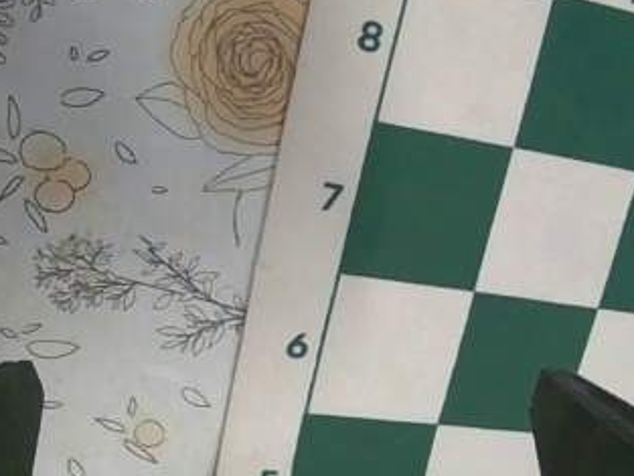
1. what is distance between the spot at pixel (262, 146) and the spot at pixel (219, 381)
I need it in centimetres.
5.8 centimetres
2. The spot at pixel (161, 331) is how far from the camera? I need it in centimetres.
20.3 centimetres
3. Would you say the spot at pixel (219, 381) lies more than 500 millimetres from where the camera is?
no
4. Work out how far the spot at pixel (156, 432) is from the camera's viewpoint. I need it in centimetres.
20.9 centimetres
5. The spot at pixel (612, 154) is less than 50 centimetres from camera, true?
yes
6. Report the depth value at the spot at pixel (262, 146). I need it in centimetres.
19.8 centimetres
